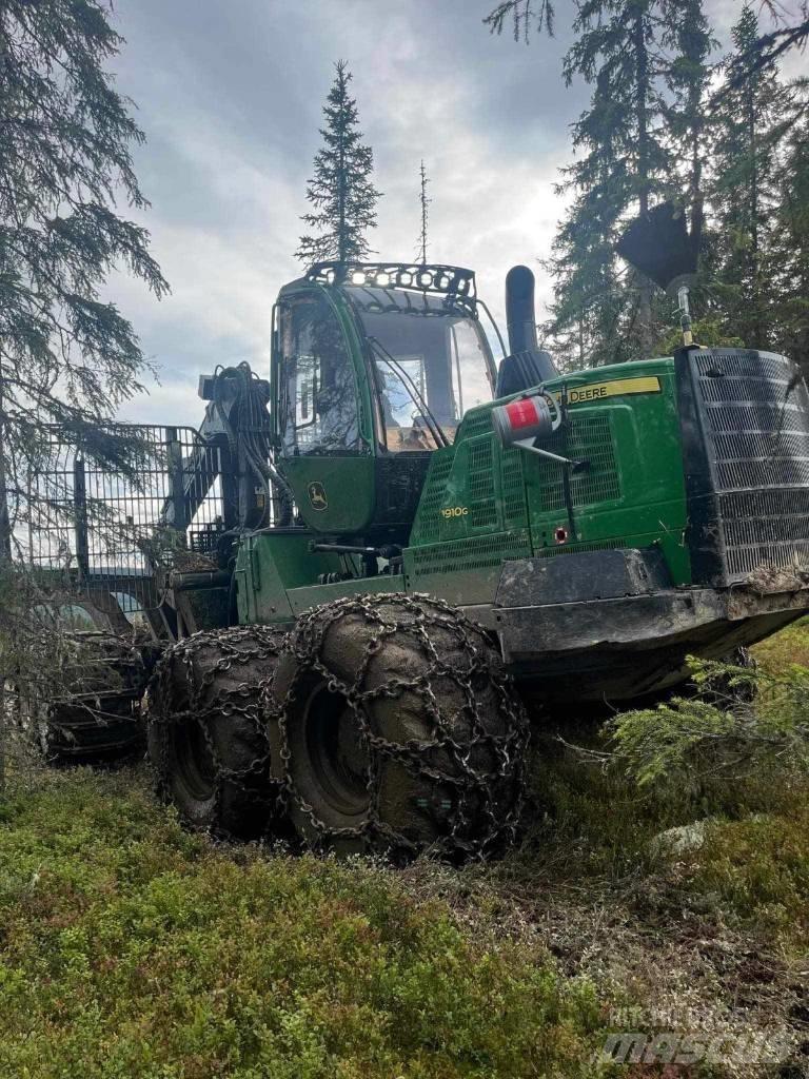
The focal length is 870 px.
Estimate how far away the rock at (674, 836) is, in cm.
431.6
